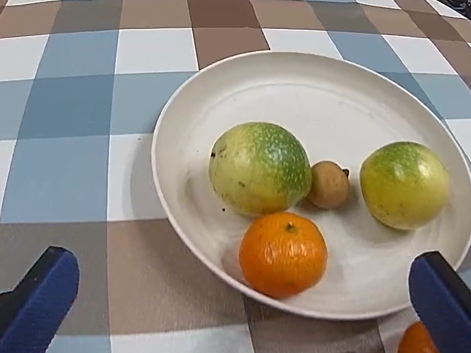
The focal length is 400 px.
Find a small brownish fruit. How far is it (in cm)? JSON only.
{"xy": [330, 181], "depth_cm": 24.2}
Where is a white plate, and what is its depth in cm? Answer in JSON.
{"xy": [341, 109], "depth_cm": 32.0}
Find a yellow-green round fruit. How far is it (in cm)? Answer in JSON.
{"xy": [405, 184], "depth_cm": 21.9}
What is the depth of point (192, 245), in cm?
19.7
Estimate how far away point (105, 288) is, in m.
0.204
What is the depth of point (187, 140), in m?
0.276
